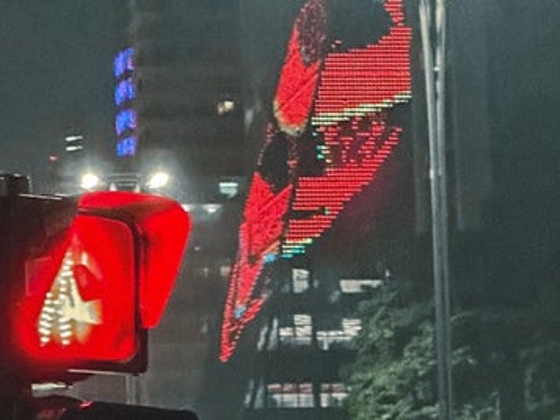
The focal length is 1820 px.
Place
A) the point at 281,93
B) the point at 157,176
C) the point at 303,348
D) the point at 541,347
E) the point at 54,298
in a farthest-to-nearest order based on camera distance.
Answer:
the point at 303,348
the point at 281,93
the point at 541,347
the point at 157,176
the point at 54,298

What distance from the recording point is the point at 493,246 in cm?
5979

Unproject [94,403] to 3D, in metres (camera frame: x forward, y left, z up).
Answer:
(3.50, 0.36, -0.37)

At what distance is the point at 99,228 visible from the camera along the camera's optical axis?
3.63 metres

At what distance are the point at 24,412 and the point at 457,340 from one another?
45090 millimetres

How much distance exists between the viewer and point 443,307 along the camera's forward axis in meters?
26.9

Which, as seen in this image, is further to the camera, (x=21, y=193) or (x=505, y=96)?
(x=505, y=96)

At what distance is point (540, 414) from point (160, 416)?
39839mm

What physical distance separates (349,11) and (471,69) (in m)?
5.13

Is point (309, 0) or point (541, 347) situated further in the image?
point (309, 0)

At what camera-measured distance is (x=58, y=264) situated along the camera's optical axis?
3473mm

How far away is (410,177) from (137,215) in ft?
224

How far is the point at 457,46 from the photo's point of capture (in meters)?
70.6

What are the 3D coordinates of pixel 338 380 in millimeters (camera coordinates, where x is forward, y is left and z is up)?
(79025, -2514, -7377)

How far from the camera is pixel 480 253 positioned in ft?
197

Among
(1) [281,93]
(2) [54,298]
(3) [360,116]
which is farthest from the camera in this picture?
(1) [281,93]

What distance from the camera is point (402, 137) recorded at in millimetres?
72456

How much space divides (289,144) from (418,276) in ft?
29.0

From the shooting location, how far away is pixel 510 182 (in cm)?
6441

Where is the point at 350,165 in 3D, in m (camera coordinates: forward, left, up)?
(53.01, -2.05, 1.30)

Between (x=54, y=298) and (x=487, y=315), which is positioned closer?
(x=54, y=298)

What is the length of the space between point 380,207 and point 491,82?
22.4ft

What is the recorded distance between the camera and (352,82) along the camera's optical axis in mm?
47812
